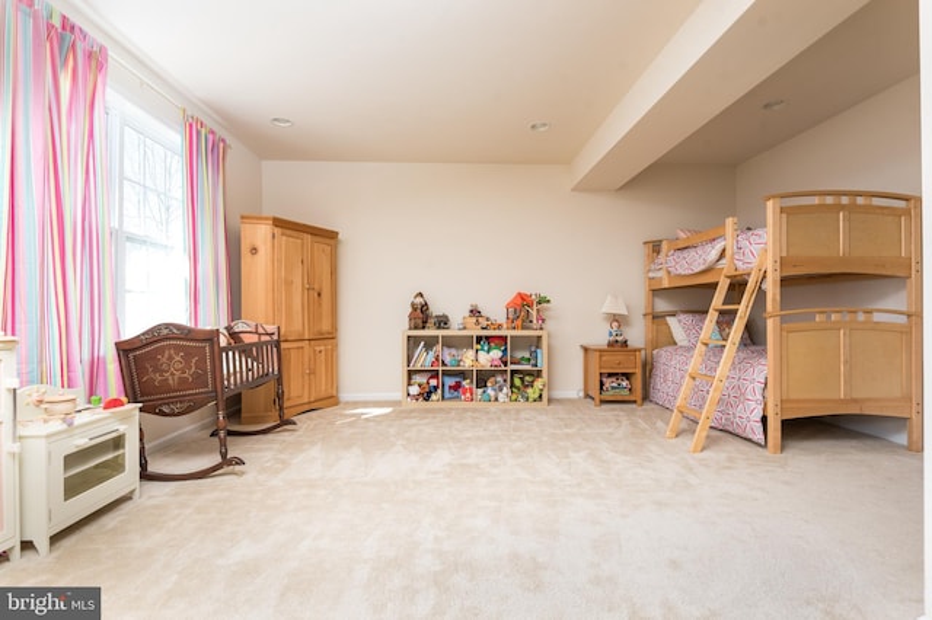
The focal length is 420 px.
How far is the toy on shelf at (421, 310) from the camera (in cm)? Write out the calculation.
Opposite edges: (419, 291), (419, 329)
Actual size ≈ 38.3 cm
Apparent size = 329 - 291 = 38 px
Depth = focal length × actual size / apparent size = 420 × 38.3 / 38 = 423.3 cm
